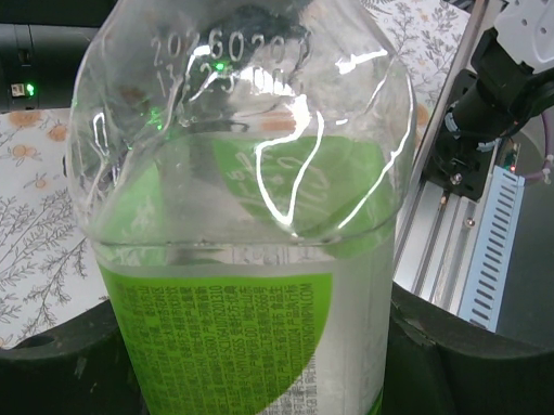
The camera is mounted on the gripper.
> What depth would a depth sensor at the camera report for the spot at pixel (430,169)? Report lengths in centimeters. Leave out the unit.
48.1
> What's the distance from my viewpoint to the spot at pixel (436,138)? Report lengths in centimeters. Leave out the unit.
50.2
> Say the depth of the spot at pixel (95,92). Report lengths in centimeters. Leave out the unit.
7.7
> Can you measure the spot at pixel (318,118) to the spot at pixel (435,163)? Report lengths in centimeters. Leave out the unit.
45.1
